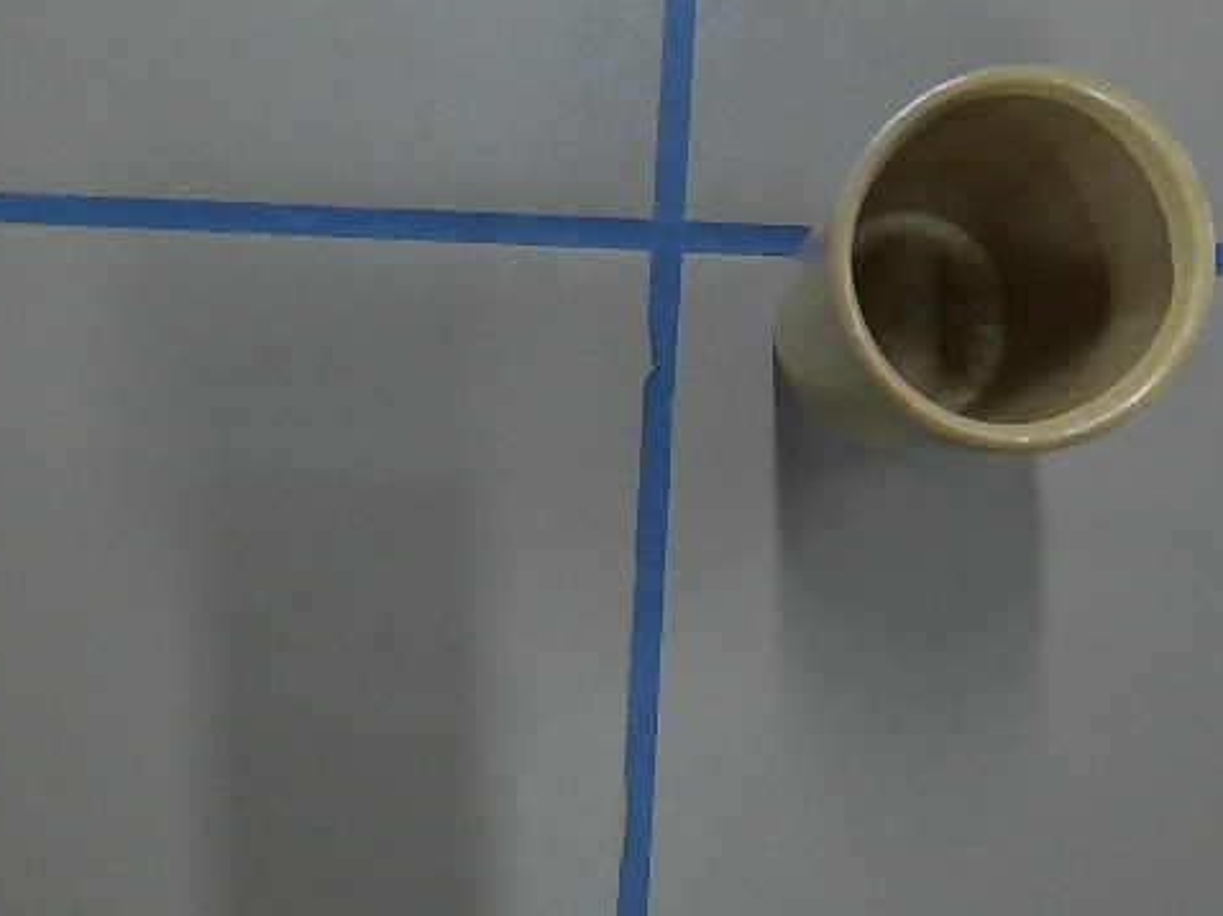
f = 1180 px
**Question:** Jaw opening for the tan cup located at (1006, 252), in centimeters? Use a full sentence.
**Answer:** The span of the tan cup located at (1006, 252) from edge to edge is 8.2 centimeters.

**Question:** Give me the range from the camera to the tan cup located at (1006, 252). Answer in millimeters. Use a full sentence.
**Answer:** In camera coordinates, the tan cup located at (1006, 252) has a depth of 365 millimeters.

